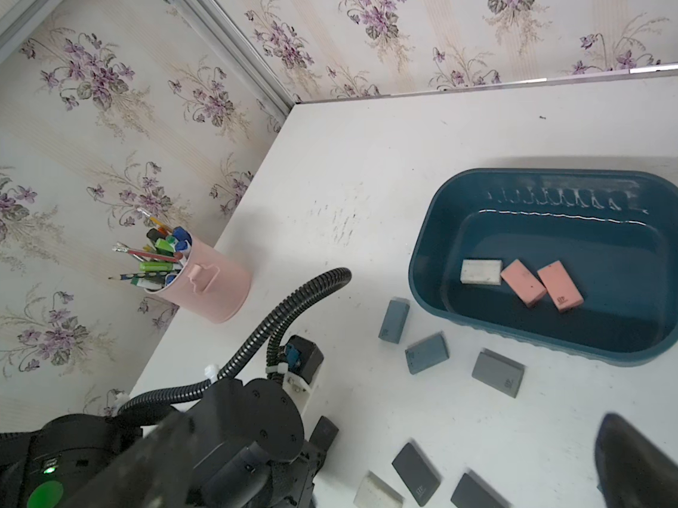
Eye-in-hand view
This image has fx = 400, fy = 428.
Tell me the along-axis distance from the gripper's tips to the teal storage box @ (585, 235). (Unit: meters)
0.305 m.
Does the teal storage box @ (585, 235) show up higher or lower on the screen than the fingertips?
Higher.
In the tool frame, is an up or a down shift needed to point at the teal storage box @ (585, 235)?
Down.
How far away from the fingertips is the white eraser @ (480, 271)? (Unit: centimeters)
36.9 cm.
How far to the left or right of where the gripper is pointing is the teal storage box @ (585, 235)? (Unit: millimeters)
205 mm to the right.
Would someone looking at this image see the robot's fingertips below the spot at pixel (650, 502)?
No.
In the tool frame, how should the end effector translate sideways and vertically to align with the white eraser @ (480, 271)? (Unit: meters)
0.102 m to the right; 0.172 m down.
